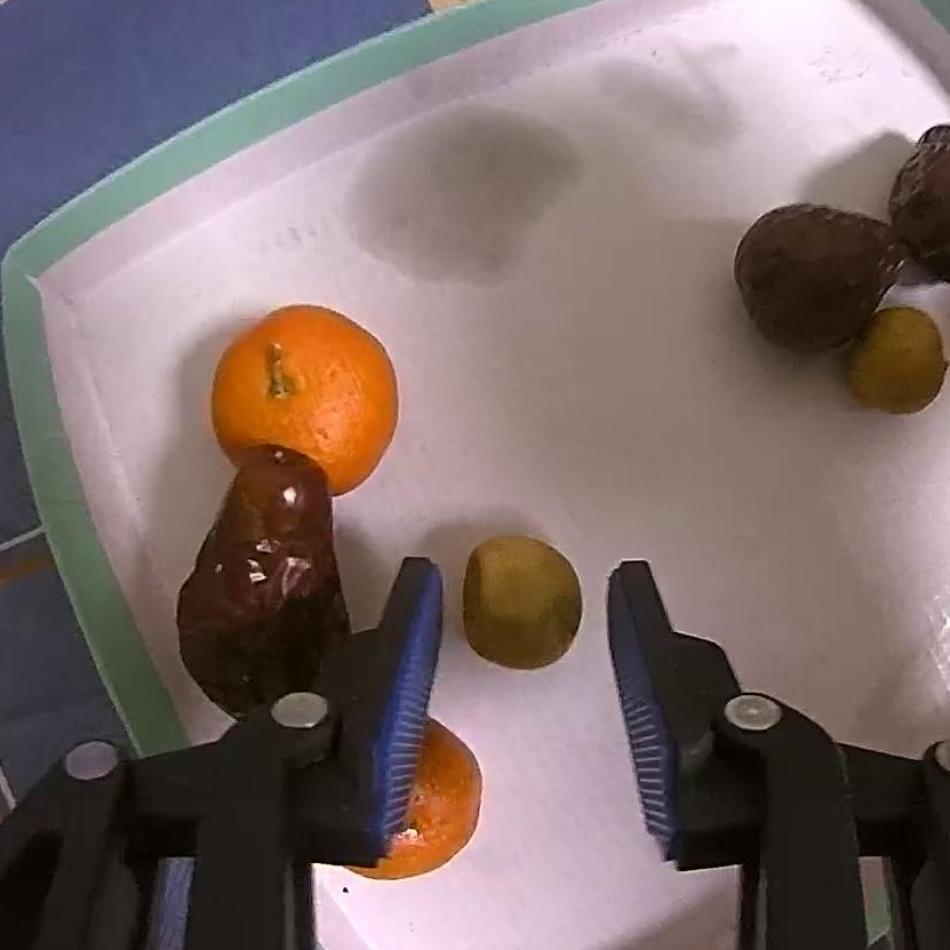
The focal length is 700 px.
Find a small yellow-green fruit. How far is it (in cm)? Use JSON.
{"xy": [524, 601], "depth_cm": 12.3}
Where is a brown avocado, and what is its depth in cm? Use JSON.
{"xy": [261, 596], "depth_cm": 10.9}
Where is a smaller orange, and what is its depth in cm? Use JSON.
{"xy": [438, 801], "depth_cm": 10.8}
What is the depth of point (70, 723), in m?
0.131
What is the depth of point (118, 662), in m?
0.114
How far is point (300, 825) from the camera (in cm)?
6.2
